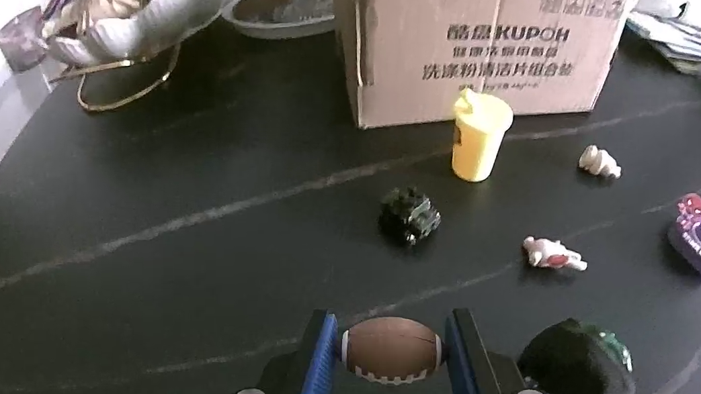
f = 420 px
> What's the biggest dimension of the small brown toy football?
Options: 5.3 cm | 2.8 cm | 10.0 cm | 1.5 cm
2.8 cm
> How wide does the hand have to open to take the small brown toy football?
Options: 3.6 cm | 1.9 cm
1.9 cm
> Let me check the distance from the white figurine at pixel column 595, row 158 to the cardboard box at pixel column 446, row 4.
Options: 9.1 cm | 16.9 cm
16.9 cm
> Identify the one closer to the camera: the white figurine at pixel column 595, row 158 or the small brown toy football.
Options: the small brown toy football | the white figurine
the small brown toy football
